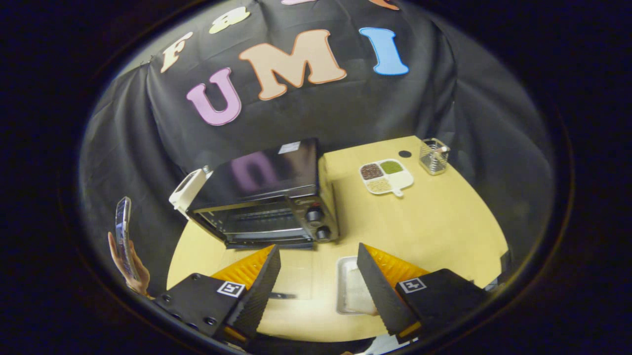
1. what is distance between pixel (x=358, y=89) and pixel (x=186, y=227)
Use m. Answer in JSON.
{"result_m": 0.979}
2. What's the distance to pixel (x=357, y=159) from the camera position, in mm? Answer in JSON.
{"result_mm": 622}
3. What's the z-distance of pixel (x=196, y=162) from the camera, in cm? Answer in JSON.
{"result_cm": 73.8}
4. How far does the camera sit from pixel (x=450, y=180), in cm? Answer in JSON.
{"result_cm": 41.6}
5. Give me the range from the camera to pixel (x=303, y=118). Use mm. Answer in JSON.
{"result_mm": 628}
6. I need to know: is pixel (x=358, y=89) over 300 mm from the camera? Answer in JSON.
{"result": true}
